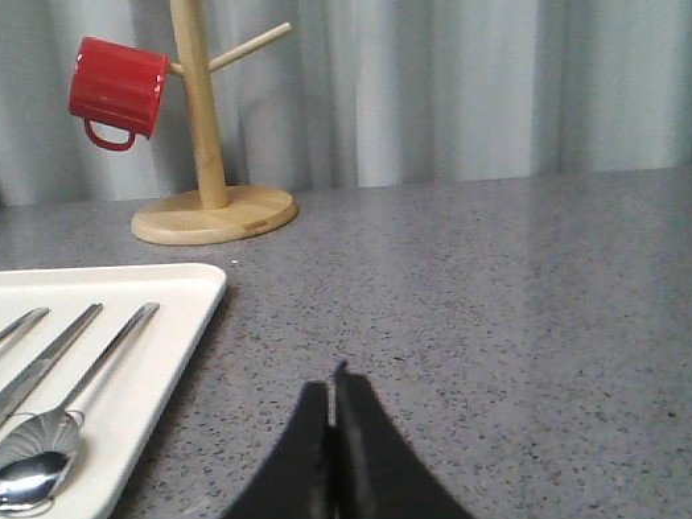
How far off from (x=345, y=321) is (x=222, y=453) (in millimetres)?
129

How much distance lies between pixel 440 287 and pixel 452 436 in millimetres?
157

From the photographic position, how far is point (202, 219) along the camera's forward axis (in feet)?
1.83

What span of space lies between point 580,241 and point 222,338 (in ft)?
0.91

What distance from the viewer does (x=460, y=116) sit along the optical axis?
652mm

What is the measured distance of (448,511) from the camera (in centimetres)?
7.4

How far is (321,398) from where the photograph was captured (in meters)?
0.10

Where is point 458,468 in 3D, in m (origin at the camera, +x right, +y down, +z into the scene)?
(0.045, 0.083, 0.262)

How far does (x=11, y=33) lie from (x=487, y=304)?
0.54 metres

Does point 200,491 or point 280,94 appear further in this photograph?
point 280,94

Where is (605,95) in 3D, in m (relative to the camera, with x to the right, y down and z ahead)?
(0.252, -0.159, 0.643)

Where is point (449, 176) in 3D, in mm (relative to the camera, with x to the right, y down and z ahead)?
(107, -86, 676)

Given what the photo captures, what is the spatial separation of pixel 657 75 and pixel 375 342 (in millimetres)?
444

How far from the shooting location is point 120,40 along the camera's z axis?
2.042ft

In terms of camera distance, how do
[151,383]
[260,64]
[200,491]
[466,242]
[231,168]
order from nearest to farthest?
[200,491], [151,383], [466,242], [260,64], [231,168]

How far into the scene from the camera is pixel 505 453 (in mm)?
270

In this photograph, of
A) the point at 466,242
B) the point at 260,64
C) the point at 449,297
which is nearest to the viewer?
the point at 449,297

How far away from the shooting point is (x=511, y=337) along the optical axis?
35.9cm

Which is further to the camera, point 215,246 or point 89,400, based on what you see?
point 215,246

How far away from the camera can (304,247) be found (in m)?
0.51

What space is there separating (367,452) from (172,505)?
0.19 meters

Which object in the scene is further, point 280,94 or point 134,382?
point 280,94

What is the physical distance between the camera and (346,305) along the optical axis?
0.41 m
